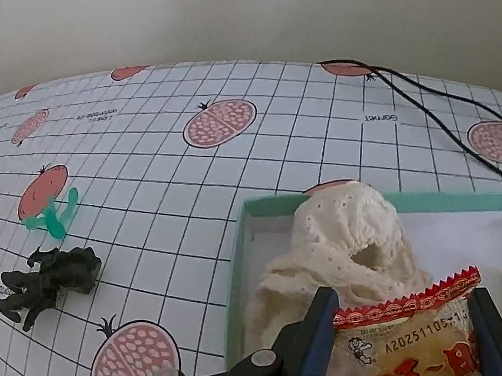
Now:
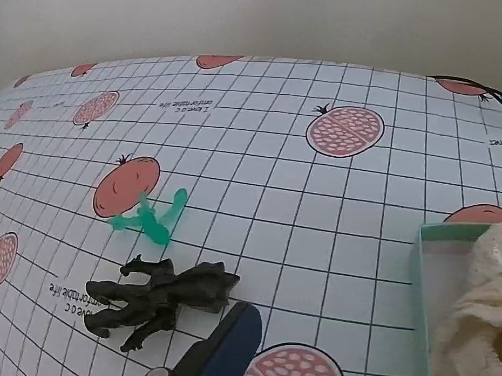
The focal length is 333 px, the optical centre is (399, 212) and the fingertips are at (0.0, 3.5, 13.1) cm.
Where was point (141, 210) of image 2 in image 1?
[47, 211]
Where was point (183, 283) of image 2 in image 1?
[59, 266]
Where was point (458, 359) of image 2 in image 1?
[265, 338]
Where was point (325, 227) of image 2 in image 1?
[182, 212]
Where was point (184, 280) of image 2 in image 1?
[60, 264]
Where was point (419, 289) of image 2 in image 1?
[234, 265]
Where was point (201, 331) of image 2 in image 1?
[79, 311]
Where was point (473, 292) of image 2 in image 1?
[272, 263]
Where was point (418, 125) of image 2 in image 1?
[290, 109]
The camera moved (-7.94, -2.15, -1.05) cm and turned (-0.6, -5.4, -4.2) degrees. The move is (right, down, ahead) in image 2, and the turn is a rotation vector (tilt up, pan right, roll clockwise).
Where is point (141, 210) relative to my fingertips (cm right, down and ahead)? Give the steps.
Match in image 1: (47, 211)
Lens distortion: too large to triangulate
Depth by eye ≈ 17.9 cm
Right of the camera ≈ -17.8 cm
Down from the camera ≈ -0.2 cm
Offset = (right, down, depth) − fingertips = (-17.8, -0.2, 17.9) − (0.0, 3.5, 13.1) = (-17.8, -3.7, 4.8) cm
Between the fingers? no
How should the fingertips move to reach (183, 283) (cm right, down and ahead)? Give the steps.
Match in image 1: (59, 266)
Lens distortion: too large to triangulate
Depth by eye ≈ 14.6 cm
Right of the camera ≈ -11.4 cm
Down from the camera ≈ 3.7 cm
Offset = (right, down, depth) − fingertips = (-11.4, 3.7, 14.6) − (0.0, 3.5, 13.1) = (-11.4, 0.2, 1.5) cm
Between the fingers? no
